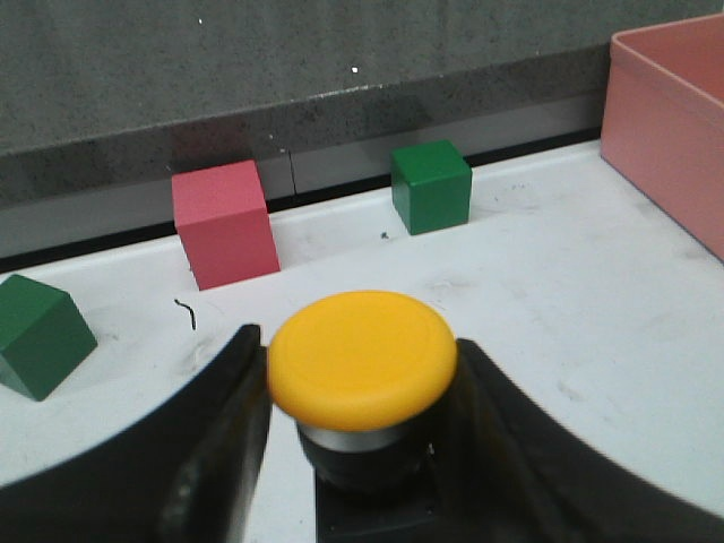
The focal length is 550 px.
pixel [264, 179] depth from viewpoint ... 44 centimetres
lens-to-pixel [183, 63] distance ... 46 centimetres
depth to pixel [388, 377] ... 10 centimetres
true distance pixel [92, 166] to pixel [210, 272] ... 11 centimetres
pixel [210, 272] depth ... 39 centimetres
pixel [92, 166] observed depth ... 39 centimetres
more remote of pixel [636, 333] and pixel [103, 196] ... pixel [103, 196]
